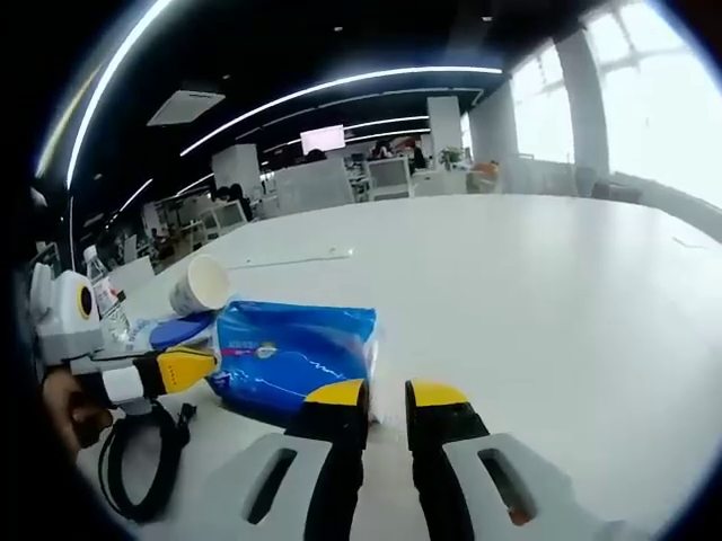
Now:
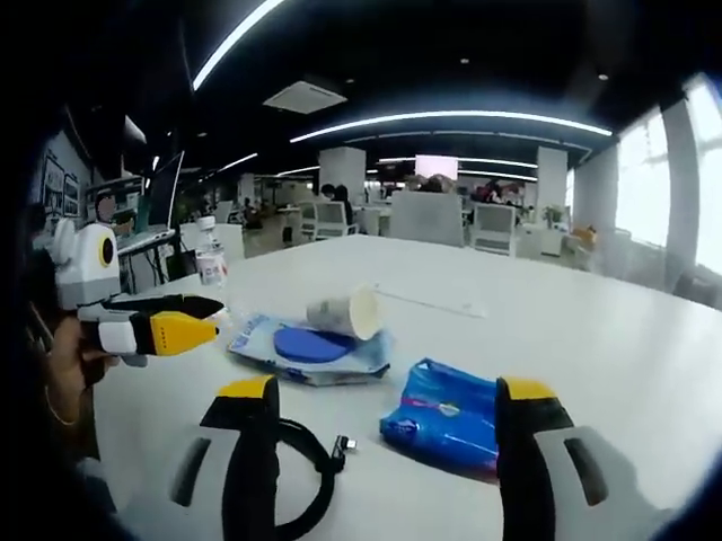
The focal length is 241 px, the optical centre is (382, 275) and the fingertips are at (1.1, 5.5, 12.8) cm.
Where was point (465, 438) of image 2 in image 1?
[278, 381]
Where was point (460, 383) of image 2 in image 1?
[270, 317]
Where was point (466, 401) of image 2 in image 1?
[281, 337]
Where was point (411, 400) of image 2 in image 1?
[231, 351]
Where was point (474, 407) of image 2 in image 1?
[290, 342]
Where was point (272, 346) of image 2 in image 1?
[149, 343]
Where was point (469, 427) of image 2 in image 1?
[285, 367]
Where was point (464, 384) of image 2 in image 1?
[273, 317]
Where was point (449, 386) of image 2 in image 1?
[261, 323]
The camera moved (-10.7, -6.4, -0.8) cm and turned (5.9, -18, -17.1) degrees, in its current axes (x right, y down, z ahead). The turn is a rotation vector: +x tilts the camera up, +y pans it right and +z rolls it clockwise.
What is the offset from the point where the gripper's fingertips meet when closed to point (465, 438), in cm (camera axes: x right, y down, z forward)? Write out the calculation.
Match in image 1: (278, 381)
Lens distortion: too large to triangulate
Depth ≈ 14.7 cm
Right of the camera ≈ 6.4 cm
Down from the camera ≈ 12.8 cm
Offset = (right, down, depth) - fingertips = (6.4, 12.8, 14.7) - (1.1, 5.5, 12.8) = (5.3, 7.3, 1.9) cm
Between the fingers? no
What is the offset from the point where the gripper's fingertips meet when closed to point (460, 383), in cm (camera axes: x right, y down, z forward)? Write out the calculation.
Match in image 1: (270, 317)
Lens distortion: too large to triangulate
Depth ≈ 18.6 cm
Right of the camera ≈ 6.8 cm
Down from the camera ≈ 9.5 cm
Offset = (right, down, depth) - fingertips = (6.8, 9.5, 18.6) - (1.1, 5.5, 12.8) = (5.7, 4.0, 5.8) cm
Between the fingers? no
